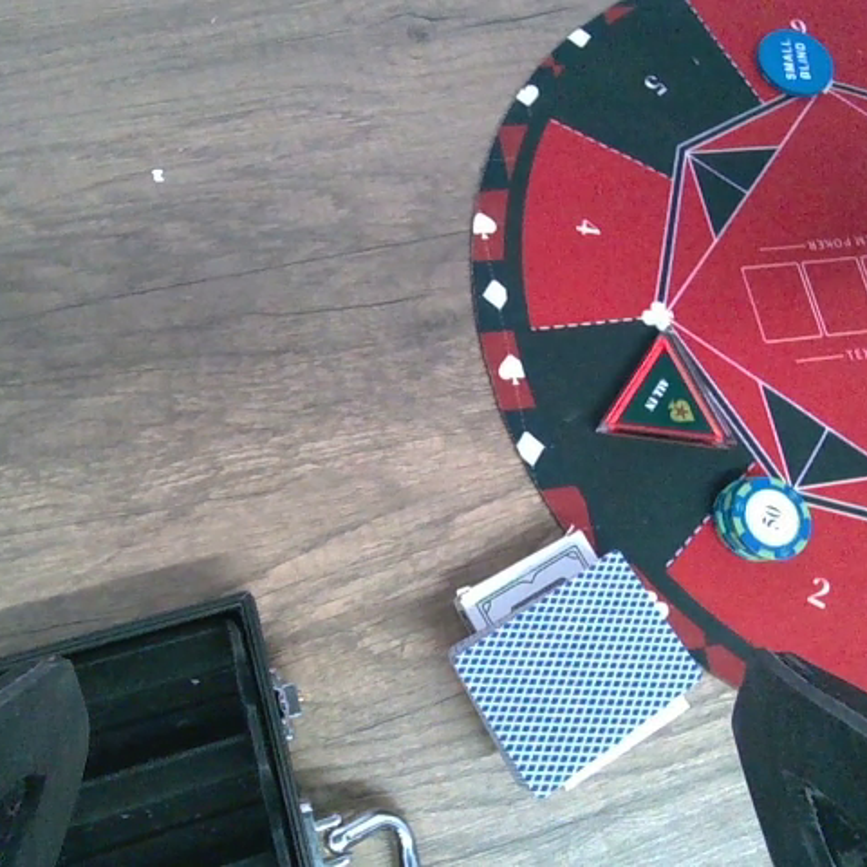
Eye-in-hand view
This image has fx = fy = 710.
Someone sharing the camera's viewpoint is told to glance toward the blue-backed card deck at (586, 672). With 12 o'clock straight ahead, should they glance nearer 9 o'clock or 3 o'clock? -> 3 o'clock
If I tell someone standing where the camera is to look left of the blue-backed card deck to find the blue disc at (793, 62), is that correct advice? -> no
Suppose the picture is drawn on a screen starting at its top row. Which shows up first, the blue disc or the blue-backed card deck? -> the blue disc
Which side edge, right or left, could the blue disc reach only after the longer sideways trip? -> left
